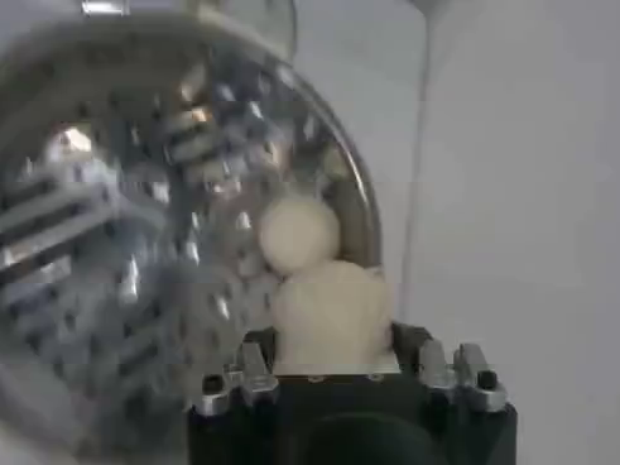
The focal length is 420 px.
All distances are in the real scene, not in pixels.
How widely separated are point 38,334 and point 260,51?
25.9 centimetres

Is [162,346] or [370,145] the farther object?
[370,145]

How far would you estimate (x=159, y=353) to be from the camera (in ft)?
1.064

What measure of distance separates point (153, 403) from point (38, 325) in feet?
0.325

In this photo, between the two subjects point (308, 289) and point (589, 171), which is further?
point (589, 171)

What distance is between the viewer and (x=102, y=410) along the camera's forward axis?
0.298m

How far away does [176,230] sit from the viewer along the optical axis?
1.123 ft

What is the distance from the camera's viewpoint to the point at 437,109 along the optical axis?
0.676 metres

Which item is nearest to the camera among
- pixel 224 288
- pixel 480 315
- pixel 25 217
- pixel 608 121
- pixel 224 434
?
pixel 224 434

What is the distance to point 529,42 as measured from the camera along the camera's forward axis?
0.553 meters

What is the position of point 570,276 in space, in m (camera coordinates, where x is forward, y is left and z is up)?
(0.419, -0.266, -0.045)

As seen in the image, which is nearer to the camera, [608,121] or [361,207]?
[361,207]

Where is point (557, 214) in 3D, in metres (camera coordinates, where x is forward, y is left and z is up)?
(0.451, -0.272, 0.020)

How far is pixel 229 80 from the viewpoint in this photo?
34.9 centimetres

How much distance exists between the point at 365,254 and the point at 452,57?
1.631ft

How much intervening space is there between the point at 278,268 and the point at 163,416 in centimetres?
14.6

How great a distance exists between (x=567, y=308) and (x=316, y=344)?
33.5 centimetres

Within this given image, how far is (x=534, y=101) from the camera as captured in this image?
0.518m

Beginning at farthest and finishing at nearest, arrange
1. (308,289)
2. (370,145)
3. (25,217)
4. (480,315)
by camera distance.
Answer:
(370,145) > (480,315) > (25,217) > (308,289)

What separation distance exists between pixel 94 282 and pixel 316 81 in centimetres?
42.9

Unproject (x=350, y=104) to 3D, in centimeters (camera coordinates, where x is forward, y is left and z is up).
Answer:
(62.9, -6.1, 19.2)

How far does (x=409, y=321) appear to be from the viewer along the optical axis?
596mm

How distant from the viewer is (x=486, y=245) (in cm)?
52.1
